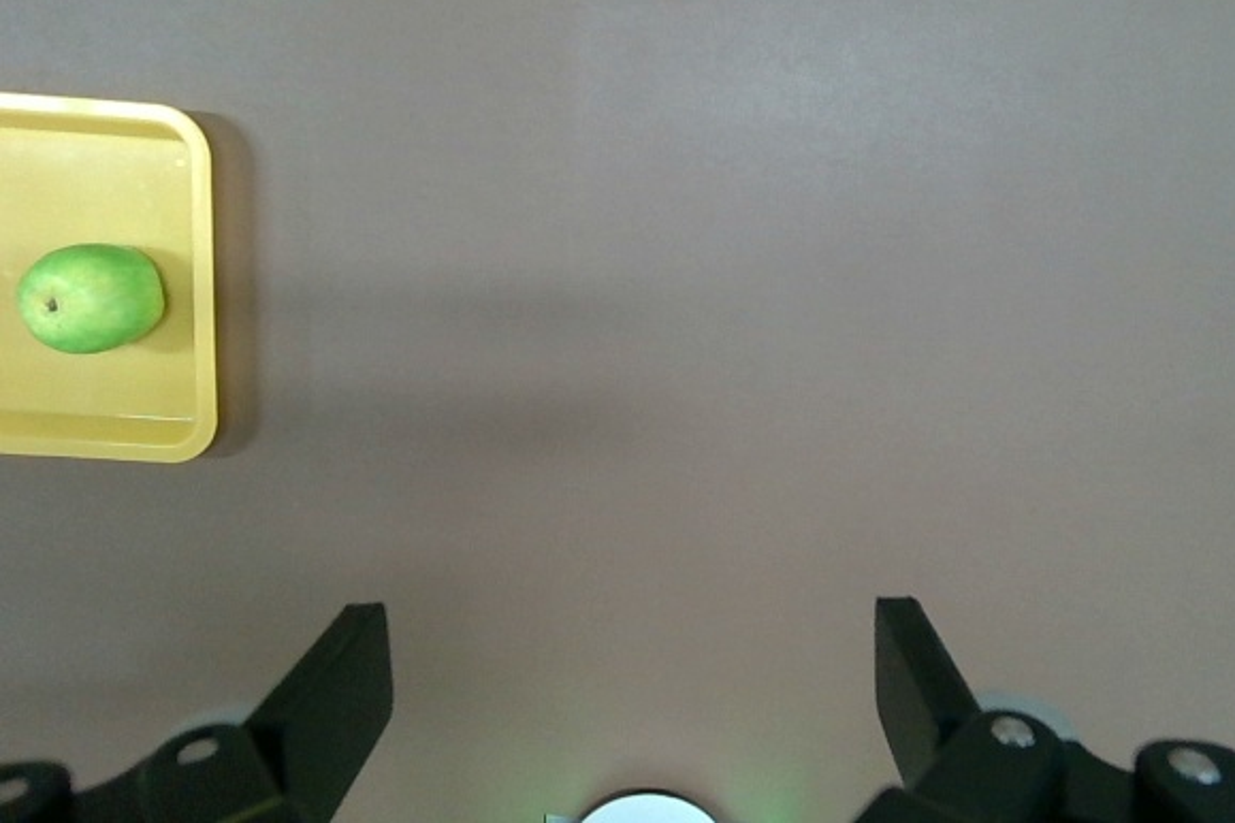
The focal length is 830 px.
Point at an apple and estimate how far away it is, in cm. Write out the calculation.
Position in the image: (92, 299)
Edges: (90, 244), (90, 352)
Size in the image = 352 − 244 = 108 px
Actual size ≈ 7.6 cm
Depth = focal length × actual size ÷ size in the image = 830 × 7.6 ÷ 108 = 58.4 cm
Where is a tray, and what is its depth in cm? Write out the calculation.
Position in the image: (92, 171)
Edges: (108, 101), (108, 457)
Size in the image = 457 − 101 = 356 px
Actual size ≈ 26.1 cm
Depth = focal length × actual size ÷ size in the image = 830 × 26.1 ÷ 356 = 60.9 cm
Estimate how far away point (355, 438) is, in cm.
64.6
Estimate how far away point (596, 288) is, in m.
0.63
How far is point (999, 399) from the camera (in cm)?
64.8
